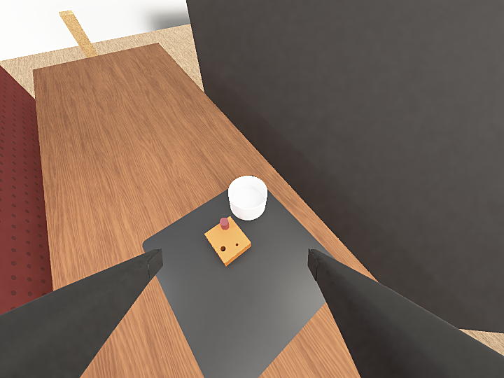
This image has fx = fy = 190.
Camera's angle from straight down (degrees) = 32
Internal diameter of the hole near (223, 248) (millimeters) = 13
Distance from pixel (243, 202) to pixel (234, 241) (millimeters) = 136
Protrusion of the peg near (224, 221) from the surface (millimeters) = 32
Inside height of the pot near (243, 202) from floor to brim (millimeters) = 68
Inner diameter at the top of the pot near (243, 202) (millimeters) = 107
